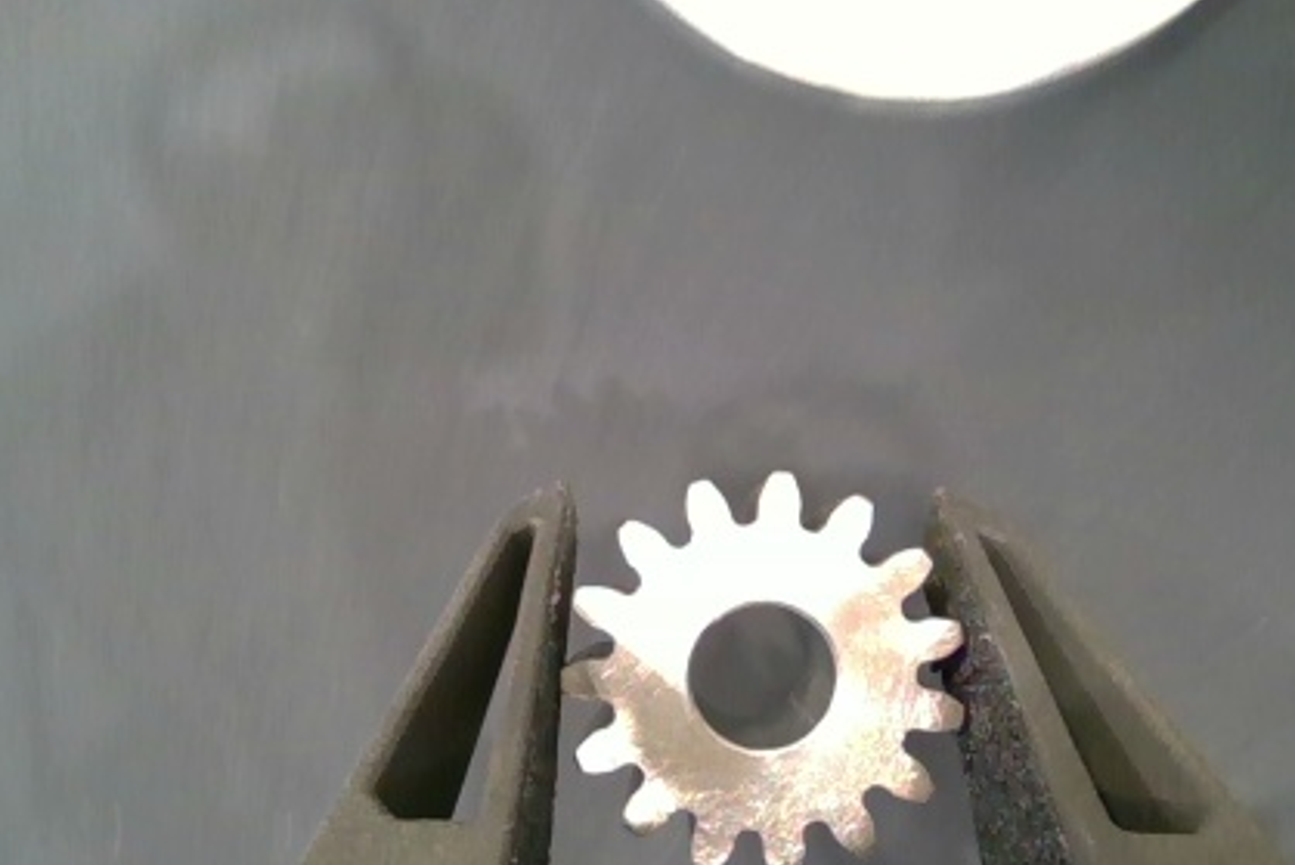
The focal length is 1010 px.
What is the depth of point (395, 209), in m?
0.172
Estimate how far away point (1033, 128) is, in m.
0.171
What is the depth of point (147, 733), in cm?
17.5
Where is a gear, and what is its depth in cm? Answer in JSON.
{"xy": [748, 565], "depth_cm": 10.8}
